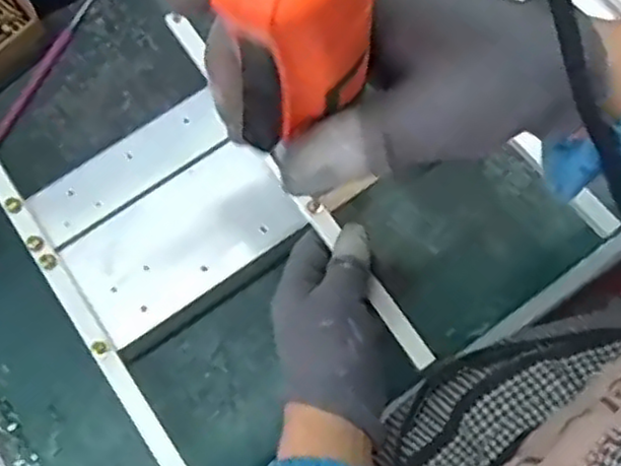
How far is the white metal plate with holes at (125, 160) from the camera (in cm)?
48.4
